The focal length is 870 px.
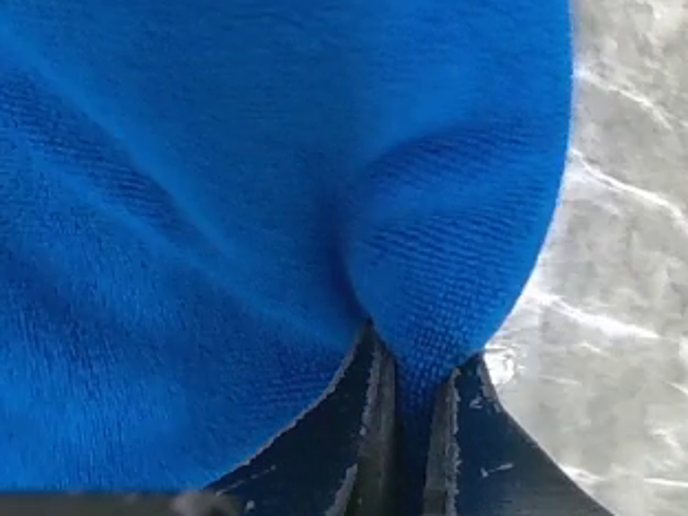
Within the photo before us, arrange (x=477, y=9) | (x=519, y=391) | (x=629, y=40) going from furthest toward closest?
(x=519, y=391) > (x=629, y=40) > (x=477, y=9)

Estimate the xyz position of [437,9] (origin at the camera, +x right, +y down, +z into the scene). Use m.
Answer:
(0.016, -0.041, 0.142)

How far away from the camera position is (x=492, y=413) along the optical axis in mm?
104

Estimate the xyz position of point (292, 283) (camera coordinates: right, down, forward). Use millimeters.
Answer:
(-9, 5, 159)

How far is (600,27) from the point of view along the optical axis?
0.16 m

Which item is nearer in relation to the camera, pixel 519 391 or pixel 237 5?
pixel 237 5

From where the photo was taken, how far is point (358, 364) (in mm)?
123

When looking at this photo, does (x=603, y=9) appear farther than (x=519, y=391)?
No

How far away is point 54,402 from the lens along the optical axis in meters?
0.17

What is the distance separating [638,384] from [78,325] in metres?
0.12

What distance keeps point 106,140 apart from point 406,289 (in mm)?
60

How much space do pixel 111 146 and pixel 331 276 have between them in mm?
44

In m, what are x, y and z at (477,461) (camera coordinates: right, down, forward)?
(0.014, 0.021, 0.088)

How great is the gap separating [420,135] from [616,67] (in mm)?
49

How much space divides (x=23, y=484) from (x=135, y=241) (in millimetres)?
52

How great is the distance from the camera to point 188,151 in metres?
0.15

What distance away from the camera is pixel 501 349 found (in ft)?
0.60

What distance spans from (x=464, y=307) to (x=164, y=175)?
0.06 m

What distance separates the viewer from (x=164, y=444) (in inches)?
6.70

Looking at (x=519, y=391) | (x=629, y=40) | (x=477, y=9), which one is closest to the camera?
(x=477, y=9)

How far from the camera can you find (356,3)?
14.4 cm

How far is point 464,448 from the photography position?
9.2 centimetres
